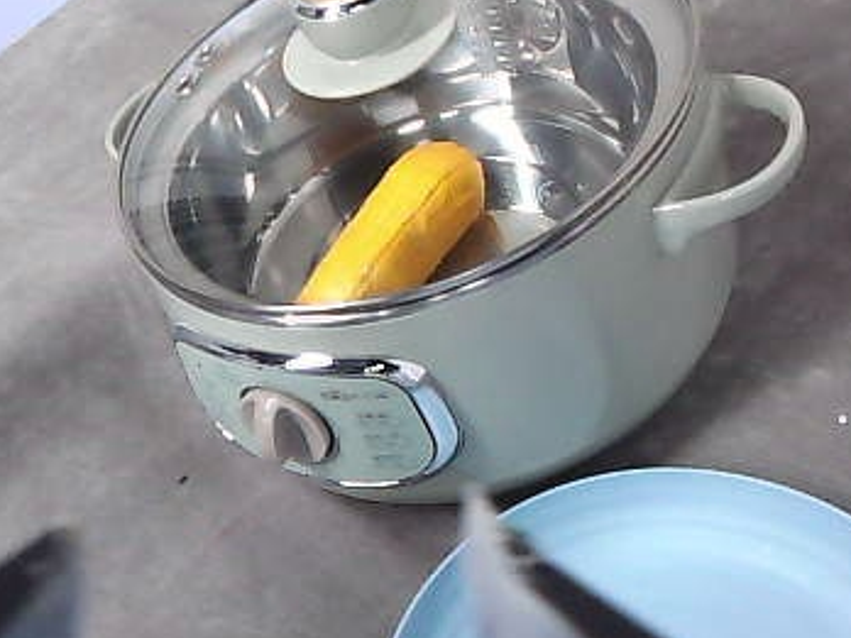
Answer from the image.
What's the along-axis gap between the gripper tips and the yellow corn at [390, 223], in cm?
34.5
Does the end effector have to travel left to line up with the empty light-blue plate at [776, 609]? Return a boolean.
False
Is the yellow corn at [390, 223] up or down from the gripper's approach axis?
down
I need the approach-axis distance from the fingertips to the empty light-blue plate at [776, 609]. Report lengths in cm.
21.1
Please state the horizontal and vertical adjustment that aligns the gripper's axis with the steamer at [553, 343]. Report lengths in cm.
right by 9.6 / down by 7.0
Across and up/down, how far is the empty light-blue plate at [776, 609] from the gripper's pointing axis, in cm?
right by 17.4 / down by 15.8
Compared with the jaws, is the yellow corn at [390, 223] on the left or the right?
right
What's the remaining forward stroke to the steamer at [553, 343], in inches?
9.6
